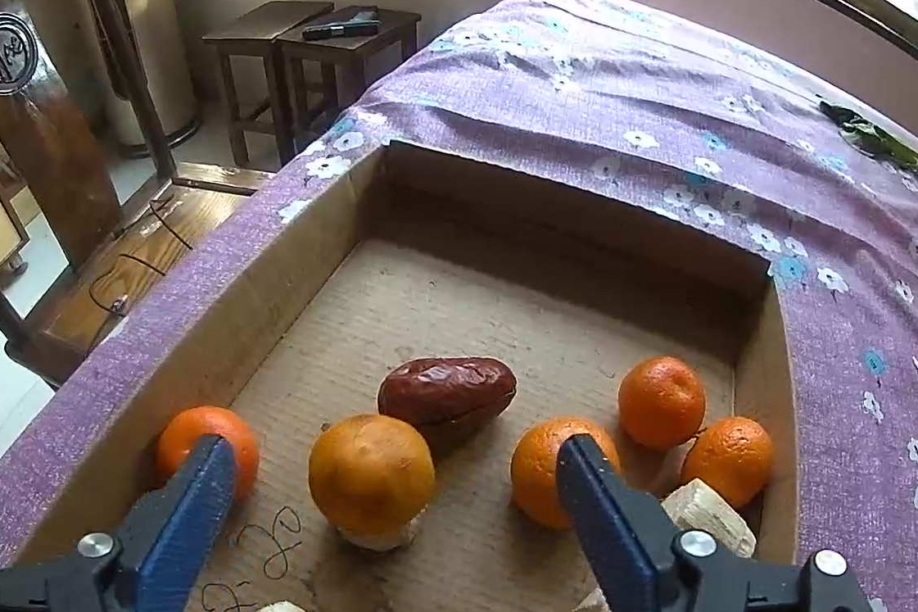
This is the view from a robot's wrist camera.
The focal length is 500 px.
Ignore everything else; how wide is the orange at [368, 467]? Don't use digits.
Three centimetres

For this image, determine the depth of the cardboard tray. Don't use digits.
Twenty-four centimetres

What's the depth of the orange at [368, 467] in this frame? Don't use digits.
Twelve centimetres

